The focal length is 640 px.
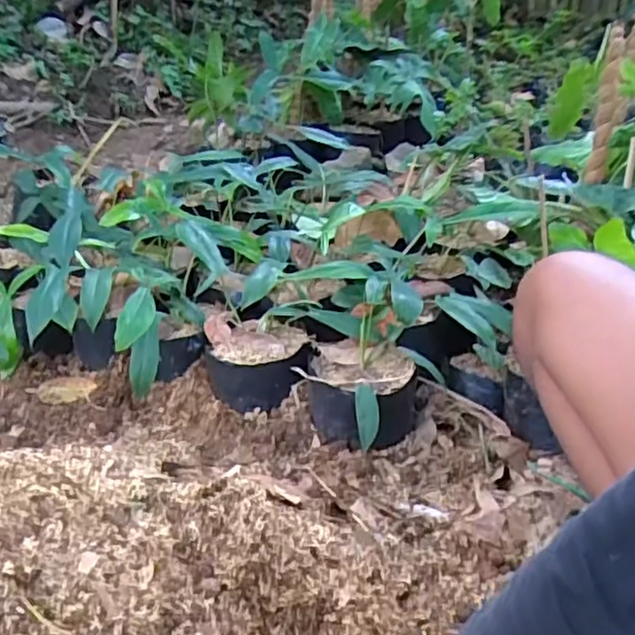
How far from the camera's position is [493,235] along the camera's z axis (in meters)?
1.26

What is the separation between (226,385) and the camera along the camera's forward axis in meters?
0.97

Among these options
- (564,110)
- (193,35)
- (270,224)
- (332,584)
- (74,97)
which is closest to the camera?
(332,584)

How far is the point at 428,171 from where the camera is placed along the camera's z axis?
1.40m

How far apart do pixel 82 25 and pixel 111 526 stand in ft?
6.58

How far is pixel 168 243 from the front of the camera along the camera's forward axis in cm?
124.7

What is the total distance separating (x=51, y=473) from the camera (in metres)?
0.72

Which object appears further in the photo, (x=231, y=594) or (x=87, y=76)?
(x=87, y=76)

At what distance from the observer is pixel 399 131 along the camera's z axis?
1.97 meters

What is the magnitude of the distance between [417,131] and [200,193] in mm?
883

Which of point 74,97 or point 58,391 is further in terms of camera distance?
point 74,97

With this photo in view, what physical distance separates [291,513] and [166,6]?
212.1 cm

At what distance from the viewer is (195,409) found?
1.00 metres

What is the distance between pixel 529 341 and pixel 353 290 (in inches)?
18.86

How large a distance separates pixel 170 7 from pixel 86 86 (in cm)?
55.4

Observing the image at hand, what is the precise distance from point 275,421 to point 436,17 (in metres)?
1.77

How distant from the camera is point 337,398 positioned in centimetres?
87.4

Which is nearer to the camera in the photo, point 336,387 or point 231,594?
point 231,594

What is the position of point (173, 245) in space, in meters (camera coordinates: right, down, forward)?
(-0.282, -0.142, 1.250)

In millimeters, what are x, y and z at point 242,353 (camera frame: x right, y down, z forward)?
(-114, 54, 973)

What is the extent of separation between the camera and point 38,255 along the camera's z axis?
1197 millimetres

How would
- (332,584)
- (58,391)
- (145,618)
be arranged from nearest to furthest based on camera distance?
1. (145,618)
2. (332,584)
3. (58,391)

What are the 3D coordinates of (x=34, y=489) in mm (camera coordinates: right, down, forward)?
(-303, 183, 686)
